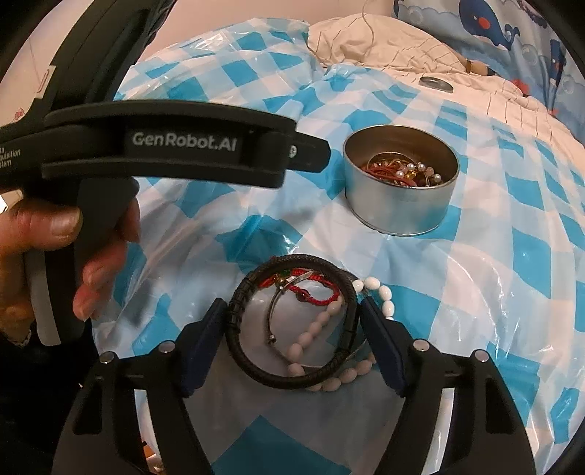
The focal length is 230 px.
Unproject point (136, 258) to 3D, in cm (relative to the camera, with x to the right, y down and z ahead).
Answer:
(-15.0, 1.3, 17.8)

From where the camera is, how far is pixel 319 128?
24.9 centimetres

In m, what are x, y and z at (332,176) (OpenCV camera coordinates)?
(0.037, -0.065, 0.205)

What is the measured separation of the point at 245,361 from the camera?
0.100 meters

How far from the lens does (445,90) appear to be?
15.09 inches

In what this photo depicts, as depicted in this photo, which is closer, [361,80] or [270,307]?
[270,307]

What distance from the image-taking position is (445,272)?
0.414 ft

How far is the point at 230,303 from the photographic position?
4.60 inches

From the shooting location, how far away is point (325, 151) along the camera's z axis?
0.111 m

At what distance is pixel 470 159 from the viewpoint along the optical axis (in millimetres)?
196

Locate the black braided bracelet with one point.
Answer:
(293, 380)

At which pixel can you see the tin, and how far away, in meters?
(400, 216), 0.150 meters

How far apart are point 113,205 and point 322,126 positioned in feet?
0.804

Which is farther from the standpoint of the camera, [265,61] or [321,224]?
[265,61]

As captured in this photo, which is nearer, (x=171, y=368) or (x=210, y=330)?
(x=171, y=368)

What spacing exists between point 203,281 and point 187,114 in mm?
108

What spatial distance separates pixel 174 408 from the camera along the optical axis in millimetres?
44

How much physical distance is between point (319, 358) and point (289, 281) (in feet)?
0.174

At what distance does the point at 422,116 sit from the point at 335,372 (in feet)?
1.209
